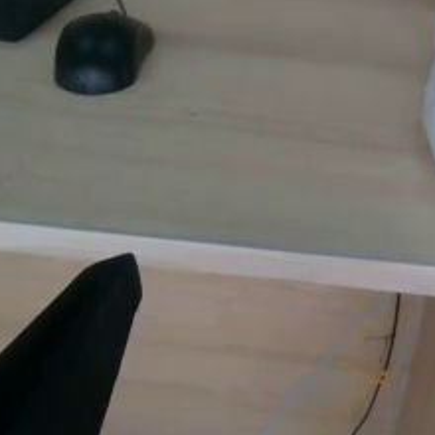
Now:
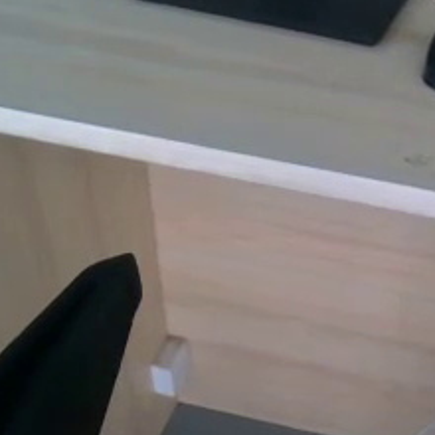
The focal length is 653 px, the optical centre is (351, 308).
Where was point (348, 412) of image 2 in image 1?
[194, 423]
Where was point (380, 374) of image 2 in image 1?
[215, 382]
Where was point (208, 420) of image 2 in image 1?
out of view
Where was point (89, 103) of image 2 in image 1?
out of view
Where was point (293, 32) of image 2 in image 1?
out of view
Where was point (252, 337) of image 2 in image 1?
hidden
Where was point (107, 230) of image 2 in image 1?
out of view
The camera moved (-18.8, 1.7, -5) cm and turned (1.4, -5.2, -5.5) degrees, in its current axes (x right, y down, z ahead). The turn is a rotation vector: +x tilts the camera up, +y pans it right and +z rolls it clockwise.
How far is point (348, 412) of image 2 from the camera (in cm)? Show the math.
In image 1: (194, 423)
Lens distortion: small
With the camera's turn undone = (194, 423) rotated by (-1.4, 5.2, 5.5) degrees = (244, 425)
Disparity in x = 244 − 348 = -104 px
Pixels from centre = 244 − 351 = -107 px
Depth = (focal length × move right − pixels from centre × move ahead) ÷ disparity = (653 × (-18.8) − (-107) × (-5)) ÷ (-104) = (-12276.4 − 535) ÷ (-104) = -12811.4 ÷ (-104) = 123.2 cm
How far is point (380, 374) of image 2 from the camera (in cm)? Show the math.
In image 1: (215, 382)
Lens distortion: small
With the camera's turn undone = (215, 382) rotated by (-1.4, 5.2, 5.5) degrees = (268, 387)
Disparity in x = 268 − 380 = -112 px
Pixels from centre = 268 − 351 = -83 px
Depth = (focal length × move right − pixels from centre × move ahead) ÷ disparity = (653 × (-18.8) − (-83) × (-5)) ÷ (-112) = (-12276.4 − 415) ÷ (-112) = -12691.4 ÷ (-112) = 113.3 cm
